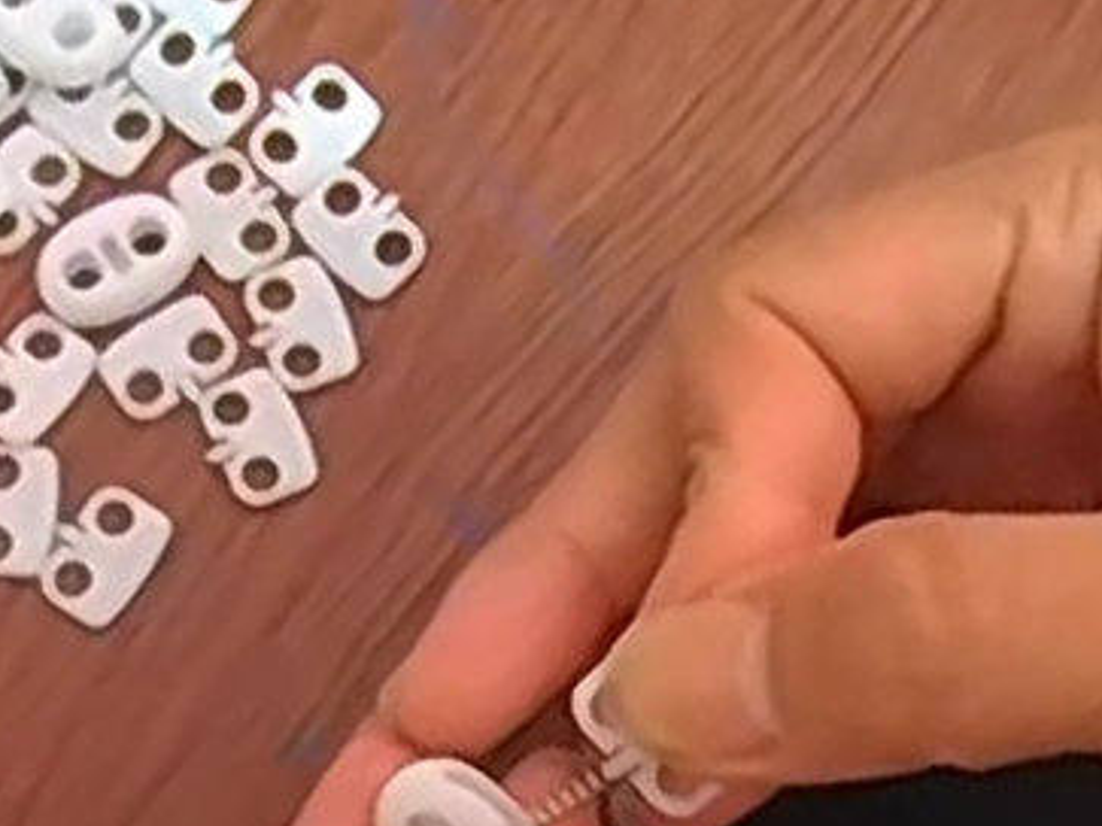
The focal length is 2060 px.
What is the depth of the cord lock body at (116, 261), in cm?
28.8
